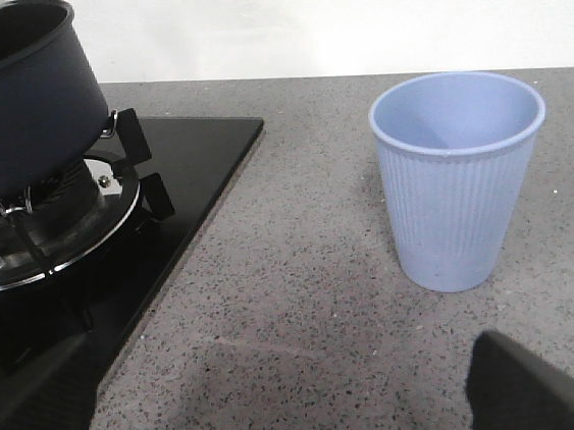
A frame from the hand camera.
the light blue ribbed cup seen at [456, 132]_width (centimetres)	7
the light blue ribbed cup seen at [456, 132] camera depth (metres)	0.29
